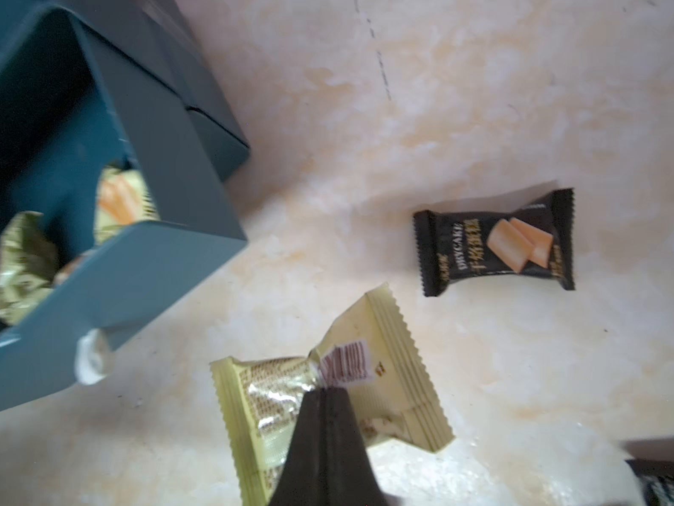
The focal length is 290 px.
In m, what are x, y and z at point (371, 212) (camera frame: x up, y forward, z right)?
(0.029, 0.218, 0.025)

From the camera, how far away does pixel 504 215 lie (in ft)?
0.572

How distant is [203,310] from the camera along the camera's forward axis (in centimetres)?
25.6

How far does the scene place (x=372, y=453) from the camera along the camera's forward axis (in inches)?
7.92

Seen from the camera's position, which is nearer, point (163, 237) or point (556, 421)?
point (163, 237)

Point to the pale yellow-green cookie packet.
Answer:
(393, 374)

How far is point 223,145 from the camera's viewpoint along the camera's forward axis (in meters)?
0.224

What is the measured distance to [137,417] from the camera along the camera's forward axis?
0.268 metres

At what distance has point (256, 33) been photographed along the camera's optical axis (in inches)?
10.63

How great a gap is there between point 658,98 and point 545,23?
0.078 meters

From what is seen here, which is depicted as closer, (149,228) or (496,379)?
(149,228)

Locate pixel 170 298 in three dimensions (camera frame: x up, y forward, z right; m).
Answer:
(-0.025, 0.164, -0.099)

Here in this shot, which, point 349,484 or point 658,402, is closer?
point 349,484

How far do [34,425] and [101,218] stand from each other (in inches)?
12.65

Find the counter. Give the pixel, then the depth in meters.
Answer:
(487,109), 0.201 meters

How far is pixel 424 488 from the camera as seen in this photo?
0.620ft

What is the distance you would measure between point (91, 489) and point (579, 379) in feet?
1.405

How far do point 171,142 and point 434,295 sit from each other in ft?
0.555

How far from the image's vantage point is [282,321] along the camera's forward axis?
231 mm
